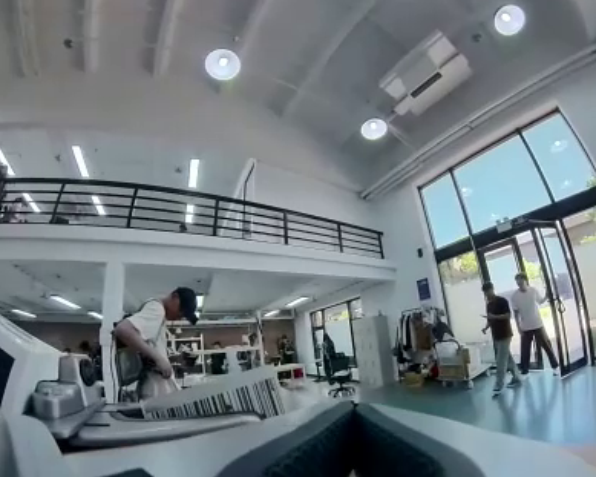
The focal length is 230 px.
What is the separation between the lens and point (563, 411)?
77.3cm

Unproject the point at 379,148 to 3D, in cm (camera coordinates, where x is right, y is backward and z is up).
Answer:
(170.8, -498.2, 208.0)

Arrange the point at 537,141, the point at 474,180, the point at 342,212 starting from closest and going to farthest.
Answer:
the point at 537,141 → the point at 474,180 → the point at 342,212

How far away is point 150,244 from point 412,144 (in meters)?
4.539

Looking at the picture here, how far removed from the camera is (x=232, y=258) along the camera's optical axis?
309.5 centimetres

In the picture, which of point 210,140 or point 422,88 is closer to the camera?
point 422,88

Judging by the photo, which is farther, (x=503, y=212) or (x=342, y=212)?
(x=342, y=212)

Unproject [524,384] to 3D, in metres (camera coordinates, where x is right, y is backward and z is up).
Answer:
(2.743, -1.596, -1.700)

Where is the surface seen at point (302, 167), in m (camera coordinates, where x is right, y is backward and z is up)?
(0.064, -4.781, 1.413)

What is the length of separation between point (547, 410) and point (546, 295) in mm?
1853

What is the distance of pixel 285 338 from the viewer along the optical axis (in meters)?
5.651

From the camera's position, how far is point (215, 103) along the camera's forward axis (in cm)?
430.5

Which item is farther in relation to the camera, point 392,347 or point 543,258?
point 392,347

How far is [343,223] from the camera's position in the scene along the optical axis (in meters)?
4.475

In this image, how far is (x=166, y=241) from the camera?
2.738 m

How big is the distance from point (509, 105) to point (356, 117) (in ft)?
8.980

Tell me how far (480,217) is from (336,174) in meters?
3.019

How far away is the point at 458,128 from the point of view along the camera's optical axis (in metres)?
3.229

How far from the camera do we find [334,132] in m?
4.795

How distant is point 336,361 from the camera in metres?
4.562

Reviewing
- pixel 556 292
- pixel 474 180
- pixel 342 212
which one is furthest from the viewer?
pixel 342 212

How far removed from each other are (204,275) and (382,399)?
3.252m

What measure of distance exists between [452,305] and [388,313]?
1394 millimetres
